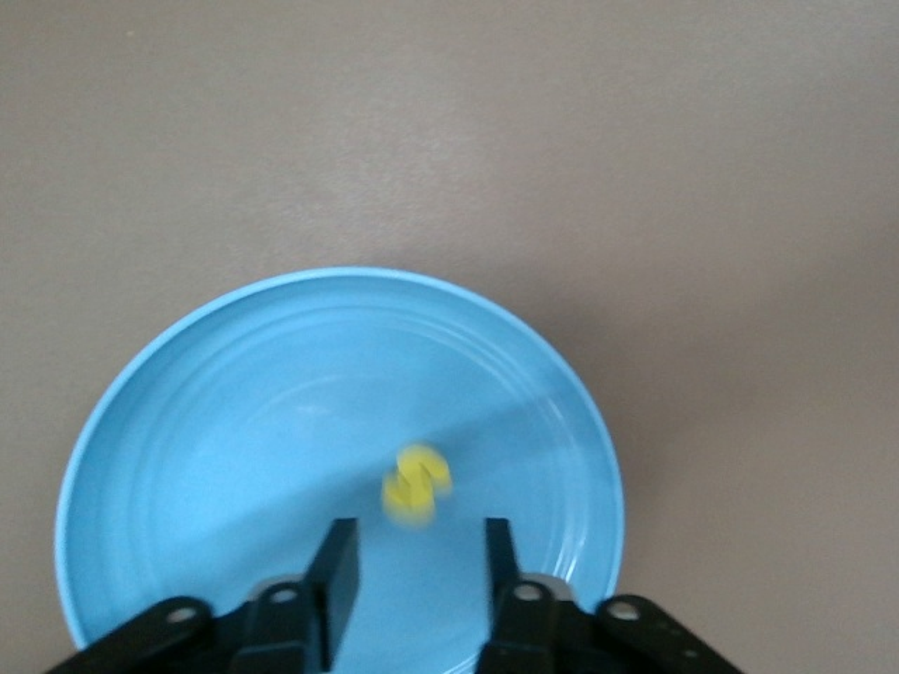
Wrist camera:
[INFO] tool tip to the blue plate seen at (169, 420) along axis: 1.1 inches
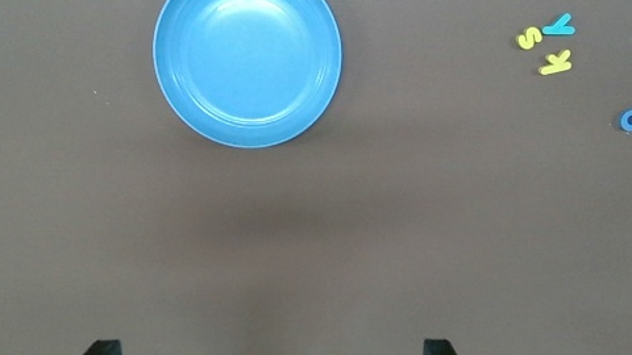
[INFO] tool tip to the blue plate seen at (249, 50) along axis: 15.7 inches
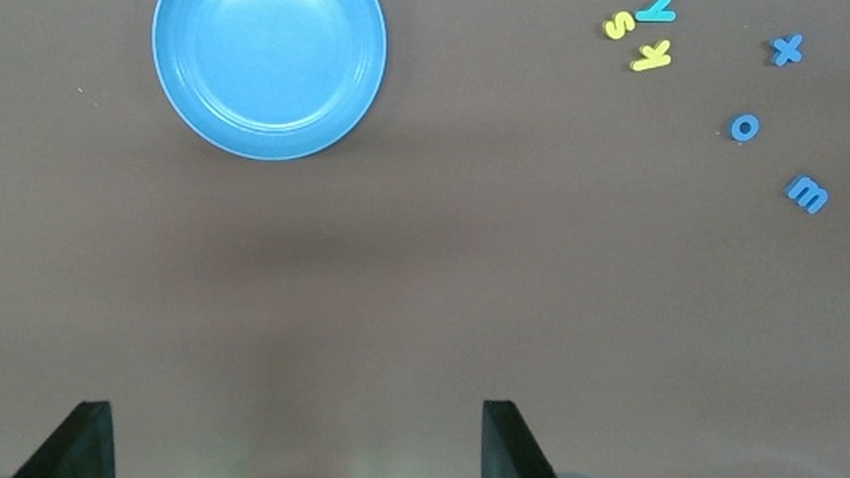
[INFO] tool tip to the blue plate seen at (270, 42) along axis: 15.5 inches
